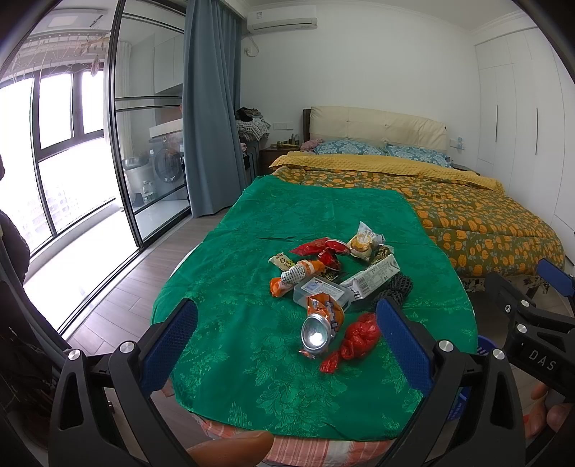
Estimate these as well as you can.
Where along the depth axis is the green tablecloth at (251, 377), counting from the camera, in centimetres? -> 25.4
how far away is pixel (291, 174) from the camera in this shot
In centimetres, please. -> 114.9
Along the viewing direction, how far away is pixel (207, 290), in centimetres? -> 41.1
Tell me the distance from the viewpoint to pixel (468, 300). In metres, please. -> 0.322
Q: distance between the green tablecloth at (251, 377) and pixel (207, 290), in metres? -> 0.210
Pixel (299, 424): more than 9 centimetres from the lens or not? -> Yes
